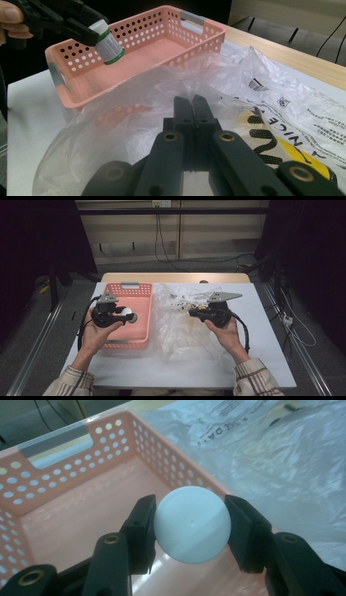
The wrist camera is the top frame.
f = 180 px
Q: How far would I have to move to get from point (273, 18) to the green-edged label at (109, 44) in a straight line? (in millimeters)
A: 1486
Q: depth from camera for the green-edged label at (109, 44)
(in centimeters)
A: 25.3
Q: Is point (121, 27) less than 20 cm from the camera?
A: No
